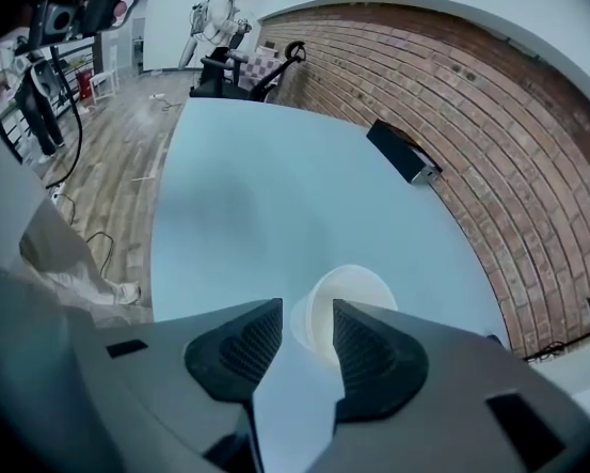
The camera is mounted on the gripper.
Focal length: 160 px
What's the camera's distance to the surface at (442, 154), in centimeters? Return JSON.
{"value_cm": 42.5}
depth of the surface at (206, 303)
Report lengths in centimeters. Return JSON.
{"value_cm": 15.7}
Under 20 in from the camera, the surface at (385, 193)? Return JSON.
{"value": true}
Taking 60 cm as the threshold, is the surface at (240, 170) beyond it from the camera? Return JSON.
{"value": false}
